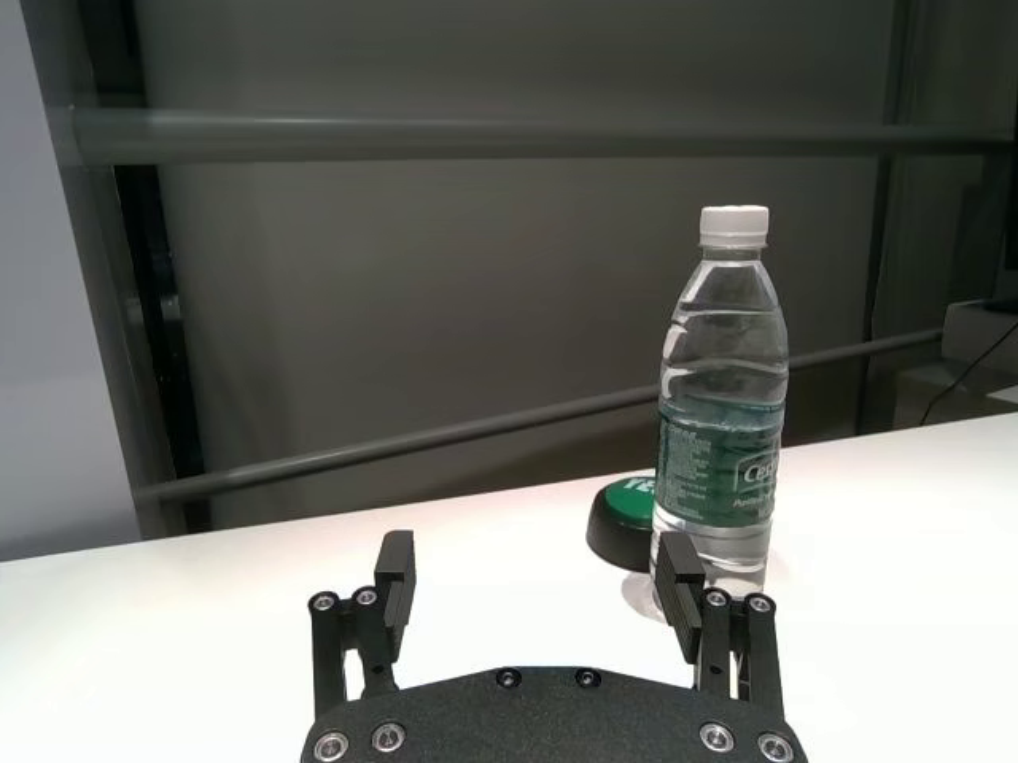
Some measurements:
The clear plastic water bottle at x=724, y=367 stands 22 cm high.
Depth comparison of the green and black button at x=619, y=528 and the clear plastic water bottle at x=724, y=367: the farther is the green and black button.
